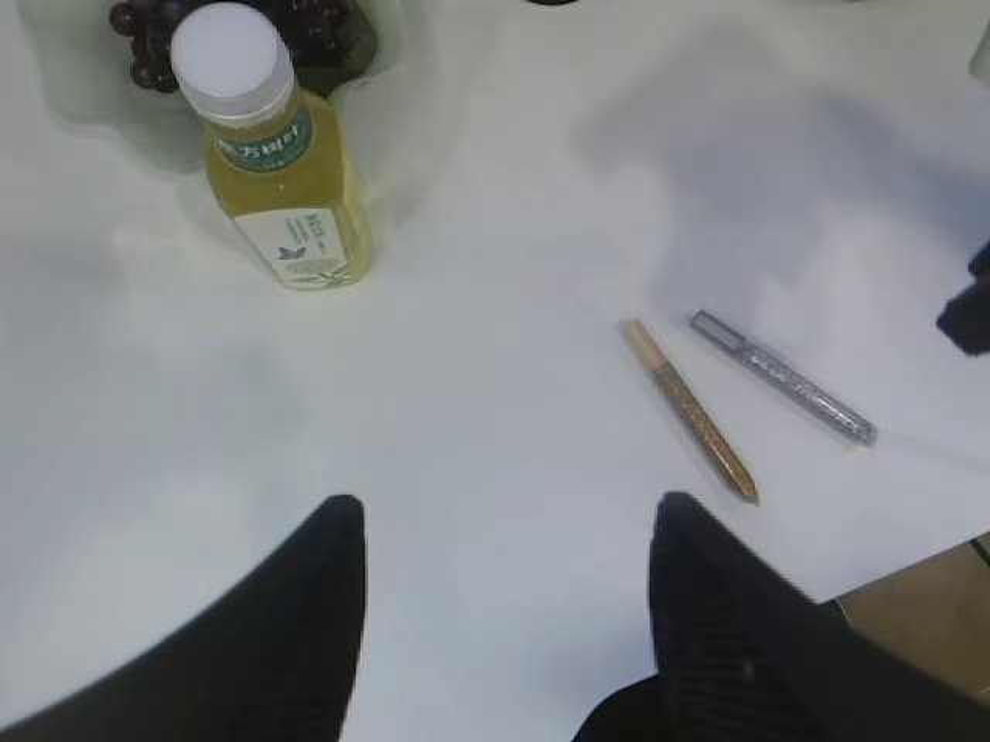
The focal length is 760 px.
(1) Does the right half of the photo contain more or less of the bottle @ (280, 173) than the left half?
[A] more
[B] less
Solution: [B]
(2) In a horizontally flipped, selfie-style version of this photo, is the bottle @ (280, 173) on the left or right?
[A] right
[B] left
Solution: [A]
